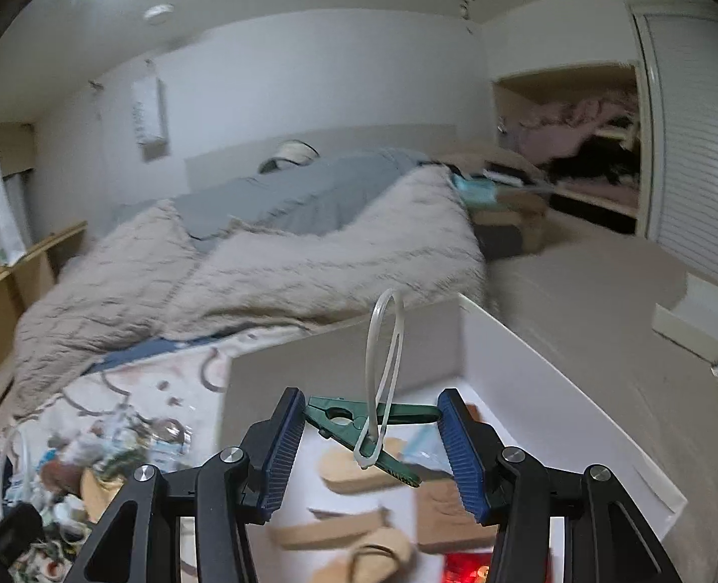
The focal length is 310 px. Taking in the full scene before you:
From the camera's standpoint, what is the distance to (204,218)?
32.65 inches

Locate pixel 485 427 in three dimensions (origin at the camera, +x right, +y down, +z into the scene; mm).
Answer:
(40, 43, 86)

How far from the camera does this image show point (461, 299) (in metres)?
0.327

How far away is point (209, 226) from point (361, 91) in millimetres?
808

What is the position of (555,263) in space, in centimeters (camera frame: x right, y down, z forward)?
(49.4, -8.0, 67.1)

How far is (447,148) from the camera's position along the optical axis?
3.923ft

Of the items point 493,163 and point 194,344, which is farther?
point 493,163

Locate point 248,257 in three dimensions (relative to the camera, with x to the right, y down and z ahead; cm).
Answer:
(-24.8, -7.9, 66.8)

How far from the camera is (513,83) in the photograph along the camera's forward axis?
109.5 centimetres

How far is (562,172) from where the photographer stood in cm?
104.5

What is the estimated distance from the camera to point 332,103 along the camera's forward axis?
3.560 feet

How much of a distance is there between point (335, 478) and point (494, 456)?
0.222 metres

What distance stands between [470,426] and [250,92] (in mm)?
1308

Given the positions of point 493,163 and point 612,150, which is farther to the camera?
point 612,150

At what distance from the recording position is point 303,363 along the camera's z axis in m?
0.317

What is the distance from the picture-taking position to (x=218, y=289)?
0.576m

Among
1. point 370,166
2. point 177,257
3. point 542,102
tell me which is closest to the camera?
point 177,257

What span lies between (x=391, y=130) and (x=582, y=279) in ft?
3.158

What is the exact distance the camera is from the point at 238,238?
0.792 metres

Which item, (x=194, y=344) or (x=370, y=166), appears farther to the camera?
(x=370, y=166)

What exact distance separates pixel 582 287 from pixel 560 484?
65.0cm

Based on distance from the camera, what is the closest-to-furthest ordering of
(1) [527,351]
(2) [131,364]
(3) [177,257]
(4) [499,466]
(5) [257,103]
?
(4) [499,466] < (1) [527,351] < (2) [131,364] < (3) [177,257] < (5) [257,103]

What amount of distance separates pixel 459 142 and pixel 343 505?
56.05 inches
